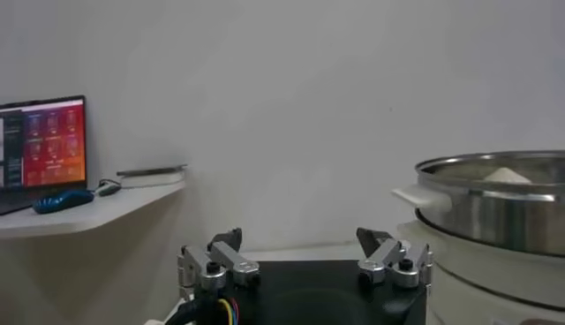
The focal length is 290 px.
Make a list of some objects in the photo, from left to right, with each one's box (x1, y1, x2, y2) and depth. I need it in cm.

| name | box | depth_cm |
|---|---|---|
| laptop | [0, 96, 87, 215] | 72.5 |
| blue computer mouse | [33, 190, 94, 214] | 50.1 |
| white book | [120, 171, 185, 189] | 67.2 |
| stainless steel pot | [393, 151, 565, 256] | 33.6 |
| white rice cooker | [394, 151, 565, 325] | 30.2 |

